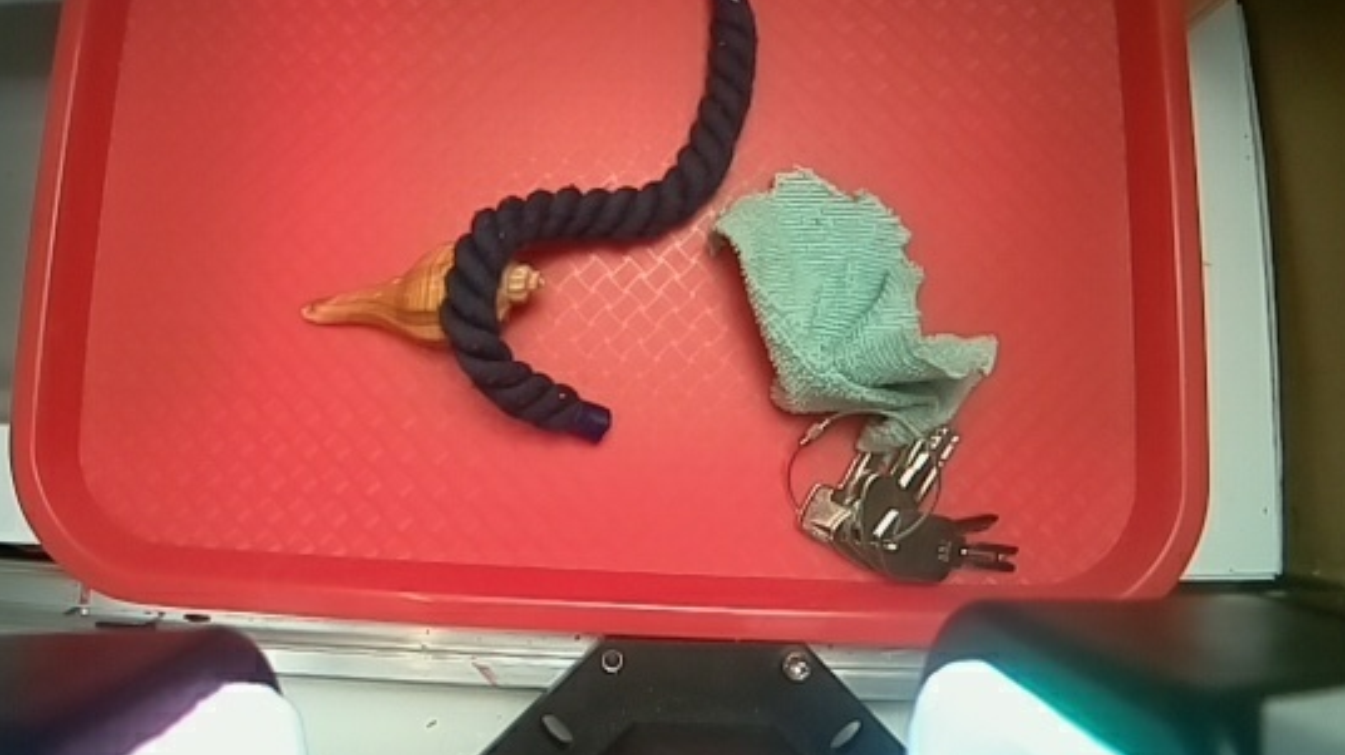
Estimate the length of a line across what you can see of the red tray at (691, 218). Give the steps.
Actual size ≈ 41.3 cm
Edge pixels: (39, 193), (1195, 238)
Size in the image = sqrt((1195 - 39)^2 + (238 - 193)^2) = 1157 px
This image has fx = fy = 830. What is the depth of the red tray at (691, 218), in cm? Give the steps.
Distance from the camera = focal length * actual size / size in the image = 830 * 41.3 / 1157 = 29.6 cm
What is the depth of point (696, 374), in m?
0.291
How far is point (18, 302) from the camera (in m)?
0.308
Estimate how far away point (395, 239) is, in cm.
30.1
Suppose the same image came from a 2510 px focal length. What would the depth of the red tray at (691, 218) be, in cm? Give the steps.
Distance from the camera = focal length * actual size / size in the image = 2510 * 41.3 / 1157 = 89.6 cm
